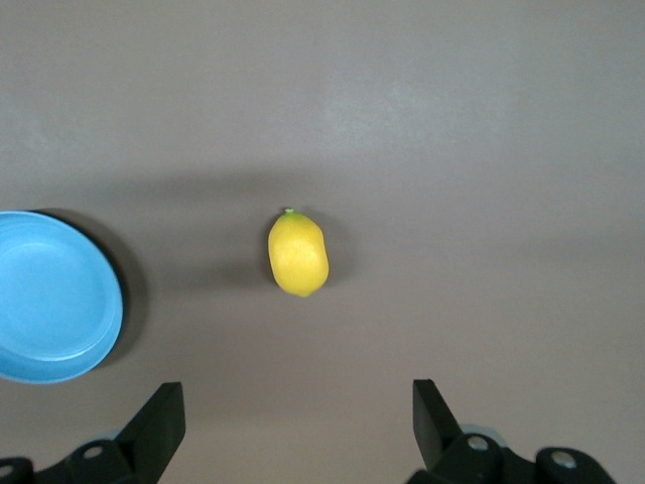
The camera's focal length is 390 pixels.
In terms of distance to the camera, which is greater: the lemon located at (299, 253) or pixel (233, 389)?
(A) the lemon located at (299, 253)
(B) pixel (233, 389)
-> B
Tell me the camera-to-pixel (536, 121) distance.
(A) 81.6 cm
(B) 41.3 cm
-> B
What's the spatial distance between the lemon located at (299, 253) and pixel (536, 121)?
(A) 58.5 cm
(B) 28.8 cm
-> B
